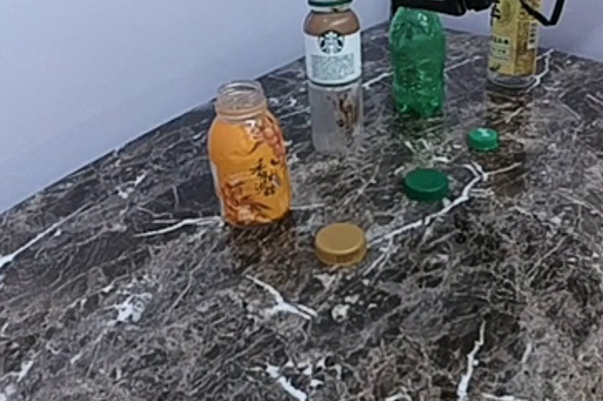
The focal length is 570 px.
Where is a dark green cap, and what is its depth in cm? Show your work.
Location: (425, 185)
Opposite edges: (403, 185), (448, 185)
Size in pixels = 448 - 403 = 45 px
Physical size ≈ 4.0 cm
Depth = focal length · physical size / size in pixels = 570 · 4.0 / 45 = 50.7 cm
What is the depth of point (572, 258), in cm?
42.8
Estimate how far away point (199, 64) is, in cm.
71.2
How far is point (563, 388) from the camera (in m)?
0.33
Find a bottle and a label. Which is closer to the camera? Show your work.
Bottle: at (247, 148), depth ≈ 42.9 cm
Label: at (332, 55), depth ≈ 50.6 cm
Compare the depths: 42.9 < 50.6
Answer: bottle
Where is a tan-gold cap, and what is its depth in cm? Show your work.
Location: (340, 240)
Opposite edges: (315, 243), (365, 243)
Size in pixels = 365 - 315 = 50 px
Physical size ≈ 3.8 cm
Depth = focal length · physical size / size in pixels = 570 · 3.8 / 50 = 43.3 cm
